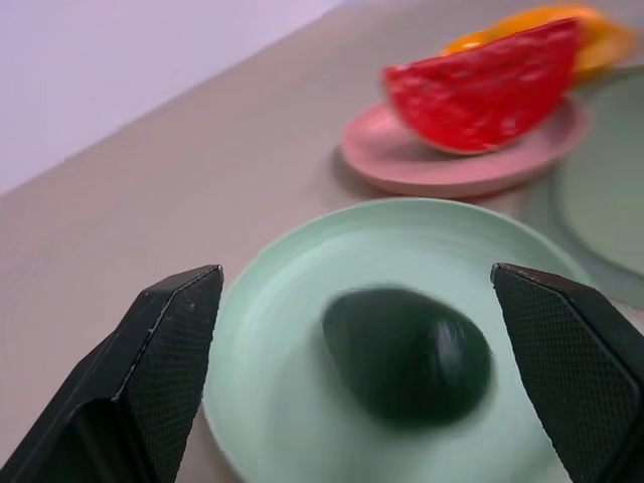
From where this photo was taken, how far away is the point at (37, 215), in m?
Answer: 0.431 m, roughly.
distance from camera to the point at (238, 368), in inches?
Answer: About 8.1 in from the camera.
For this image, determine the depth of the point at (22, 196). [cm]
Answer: Roughly 48.5 cm.
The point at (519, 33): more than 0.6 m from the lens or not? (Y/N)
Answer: N
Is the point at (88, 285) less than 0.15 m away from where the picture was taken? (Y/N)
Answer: N
